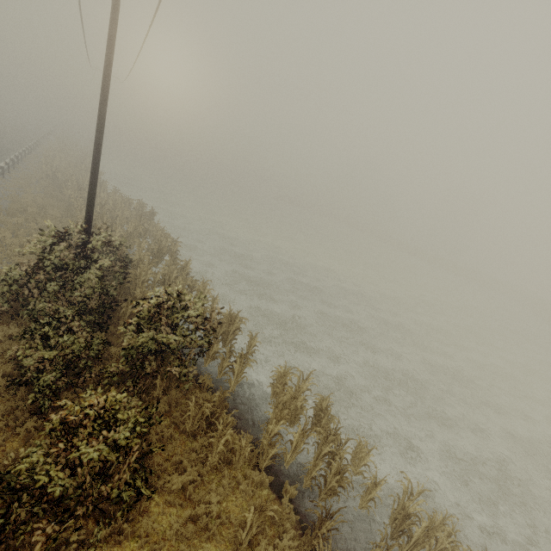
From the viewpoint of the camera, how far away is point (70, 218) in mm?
19578

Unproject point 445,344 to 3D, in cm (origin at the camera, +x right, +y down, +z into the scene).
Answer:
(1318, 537, 2136)

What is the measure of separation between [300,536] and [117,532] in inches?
167

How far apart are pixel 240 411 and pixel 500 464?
37.1 feet

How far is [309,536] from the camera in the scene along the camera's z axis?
258 inches

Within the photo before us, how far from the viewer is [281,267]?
25.4 metres

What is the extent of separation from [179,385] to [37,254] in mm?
6787

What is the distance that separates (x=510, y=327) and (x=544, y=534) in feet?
95.0

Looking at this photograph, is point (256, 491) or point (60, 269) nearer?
point (256, 491)

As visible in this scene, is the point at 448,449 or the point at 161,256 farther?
the point at 161,256

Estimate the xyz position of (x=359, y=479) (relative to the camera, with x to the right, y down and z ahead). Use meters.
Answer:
(2.72, 6.59, 8.91)

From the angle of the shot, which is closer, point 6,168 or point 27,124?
point 6,168

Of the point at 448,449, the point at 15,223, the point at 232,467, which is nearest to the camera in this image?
the point at 232,467

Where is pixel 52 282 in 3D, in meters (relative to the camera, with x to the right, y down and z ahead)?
(-7.43, 0.24, 9.20)

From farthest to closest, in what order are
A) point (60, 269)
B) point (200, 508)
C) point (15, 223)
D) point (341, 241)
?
point (341, 241) > point (15, 223) > point (60, 269) > point (200, 508)

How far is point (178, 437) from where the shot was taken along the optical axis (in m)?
7.93

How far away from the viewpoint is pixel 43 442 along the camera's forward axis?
511 centimetres

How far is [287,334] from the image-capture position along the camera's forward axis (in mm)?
15438

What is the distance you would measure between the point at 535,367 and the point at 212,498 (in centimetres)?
2873

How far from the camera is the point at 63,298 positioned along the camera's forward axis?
9008 mm

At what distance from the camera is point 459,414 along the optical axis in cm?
1383
